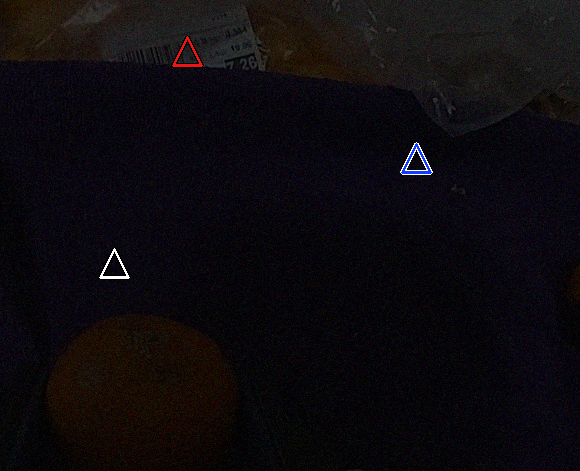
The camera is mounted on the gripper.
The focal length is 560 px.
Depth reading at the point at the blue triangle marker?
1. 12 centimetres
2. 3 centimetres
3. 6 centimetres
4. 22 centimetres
4.
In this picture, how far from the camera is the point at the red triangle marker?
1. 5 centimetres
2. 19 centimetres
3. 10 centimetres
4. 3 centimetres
2.
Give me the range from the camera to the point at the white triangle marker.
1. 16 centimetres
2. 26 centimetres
1.
